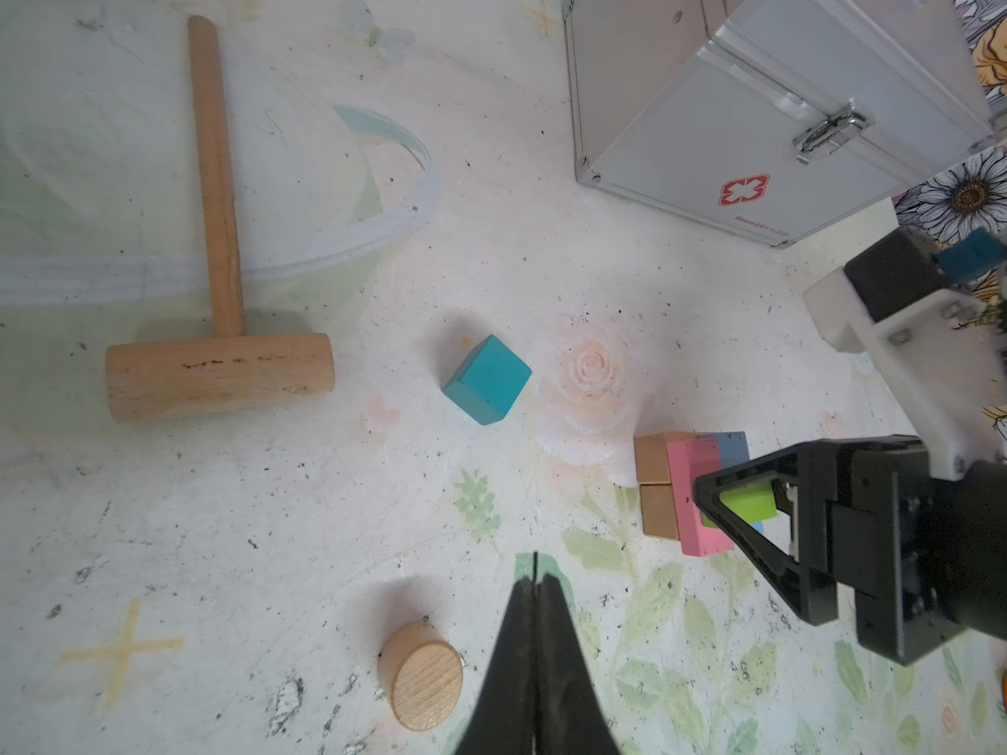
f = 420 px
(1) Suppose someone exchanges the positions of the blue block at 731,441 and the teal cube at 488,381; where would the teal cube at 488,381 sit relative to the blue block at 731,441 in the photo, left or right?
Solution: right
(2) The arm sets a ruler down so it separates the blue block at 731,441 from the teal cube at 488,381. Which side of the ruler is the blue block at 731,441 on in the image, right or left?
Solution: right
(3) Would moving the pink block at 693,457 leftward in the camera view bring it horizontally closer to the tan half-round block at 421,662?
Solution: yes
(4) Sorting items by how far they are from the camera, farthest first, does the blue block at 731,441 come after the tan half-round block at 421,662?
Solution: no
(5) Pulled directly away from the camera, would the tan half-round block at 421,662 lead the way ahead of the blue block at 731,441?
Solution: no
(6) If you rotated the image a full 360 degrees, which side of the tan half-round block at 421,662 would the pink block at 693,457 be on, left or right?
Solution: right
